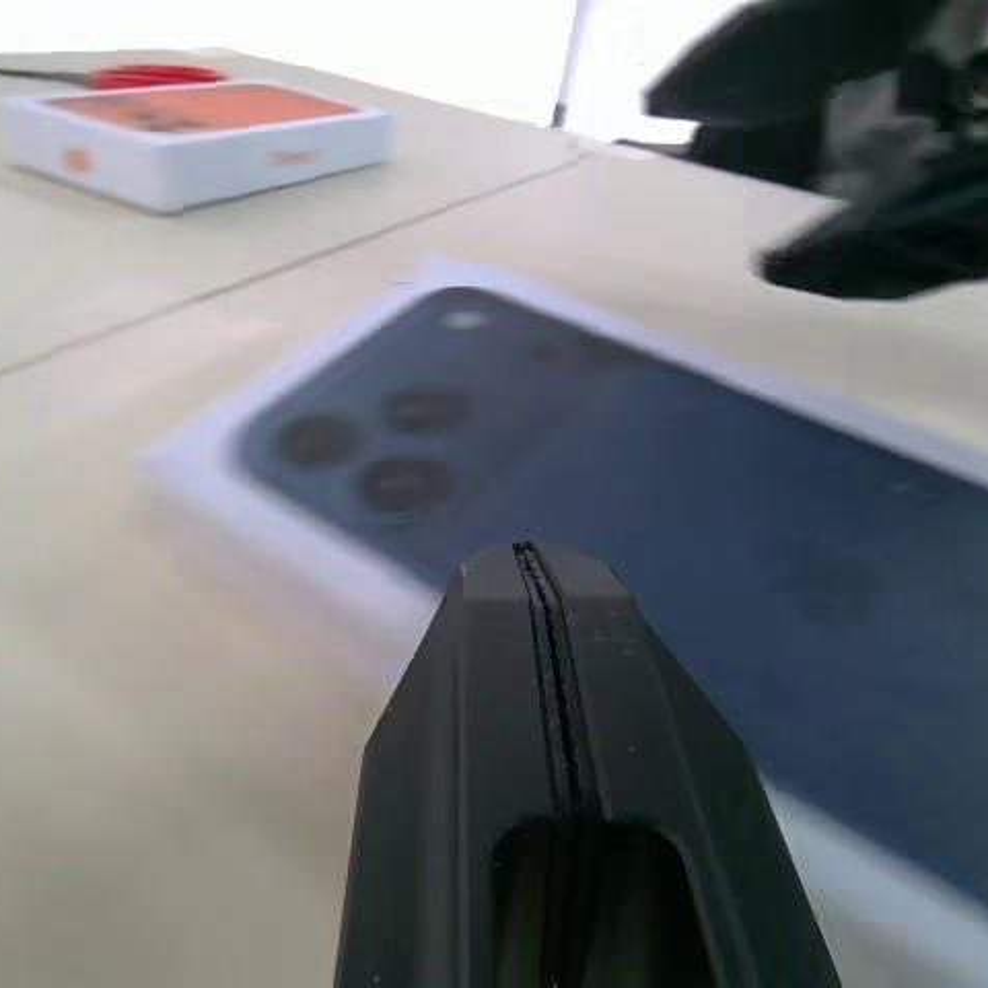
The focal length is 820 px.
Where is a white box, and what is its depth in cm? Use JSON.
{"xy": [165, 149], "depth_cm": 34.7}
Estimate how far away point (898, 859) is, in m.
0.094
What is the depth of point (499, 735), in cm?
6.1
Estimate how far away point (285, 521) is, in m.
0.134
